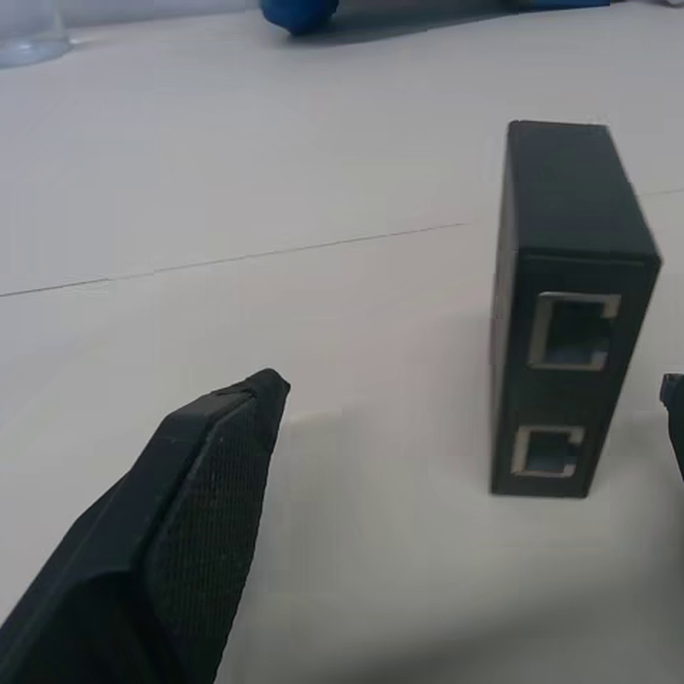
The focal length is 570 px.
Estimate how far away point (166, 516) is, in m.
0.06
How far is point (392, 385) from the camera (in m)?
0.12
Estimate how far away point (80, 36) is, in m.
0.42
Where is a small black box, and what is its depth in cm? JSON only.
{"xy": [577, 255], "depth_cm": 7.5}
